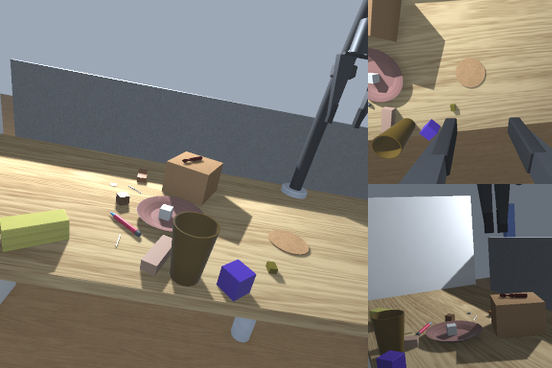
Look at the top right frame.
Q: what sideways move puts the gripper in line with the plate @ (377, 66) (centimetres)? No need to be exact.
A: 31 cm left
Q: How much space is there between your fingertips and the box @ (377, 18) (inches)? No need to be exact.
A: 14 in
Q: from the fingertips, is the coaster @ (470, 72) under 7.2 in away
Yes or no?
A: No
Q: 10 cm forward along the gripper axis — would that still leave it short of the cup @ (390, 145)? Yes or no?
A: Yes
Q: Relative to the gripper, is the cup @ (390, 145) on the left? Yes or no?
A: Yes
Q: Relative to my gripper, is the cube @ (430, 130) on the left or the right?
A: Left
